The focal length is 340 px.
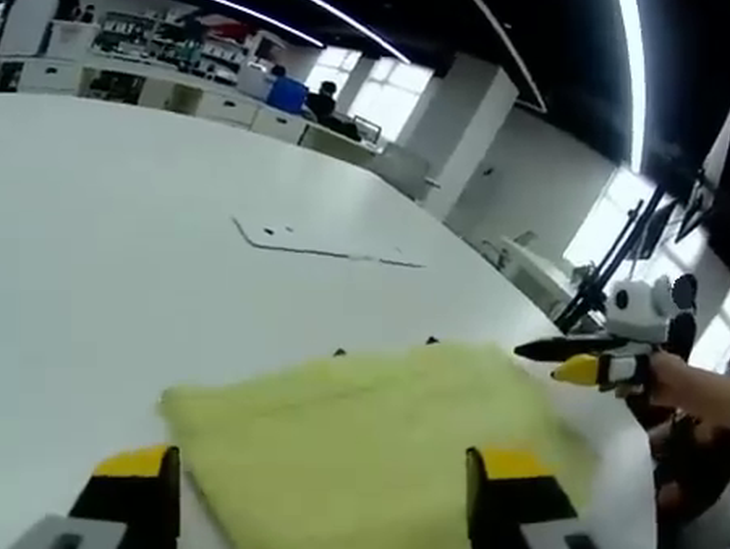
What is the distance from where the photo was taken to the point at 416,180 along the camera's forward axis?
113.19 inches

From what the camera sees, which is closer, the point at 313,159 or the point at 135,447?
the point at 135,447

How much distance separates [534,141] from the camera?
442.4 cm

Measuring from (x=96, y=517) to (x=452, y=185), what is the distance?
187.02 inches

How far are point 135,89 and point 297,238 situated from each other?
4.66 m

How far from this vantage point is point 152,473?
2.78 inches

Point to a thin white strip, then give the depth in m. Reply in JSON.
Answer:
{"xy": [329, 245], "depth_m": 0.388}

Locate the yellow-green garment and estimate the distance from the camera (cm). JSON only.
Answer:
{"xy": [377, 447], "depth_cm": 17.3}

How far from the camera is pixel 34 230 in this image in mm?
156

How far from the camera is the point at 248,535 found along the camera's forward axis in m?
0.10

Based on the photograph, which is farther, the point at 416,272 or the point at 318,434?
the point at 416,272

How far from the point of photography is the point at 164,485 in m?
0.07

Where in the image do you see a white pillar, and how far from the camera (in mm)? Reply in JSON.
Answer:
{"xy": [458, 122], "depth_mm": 4026}

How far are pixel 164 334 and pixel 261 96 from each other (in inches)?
105.39

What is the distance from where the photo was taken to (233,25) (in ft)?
15.74

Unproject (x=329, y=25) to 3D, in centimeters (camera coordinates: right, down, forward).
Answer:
(-48.7, -482.2, 526.5)

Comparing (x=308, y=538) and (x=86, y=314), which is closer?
(x=308, y=538)

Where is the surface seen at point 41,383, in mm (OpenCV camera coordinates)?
(-142, 45, 93)

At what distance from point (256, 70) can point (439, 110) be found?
107.55 inches

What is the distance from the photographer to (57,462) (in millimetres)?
74
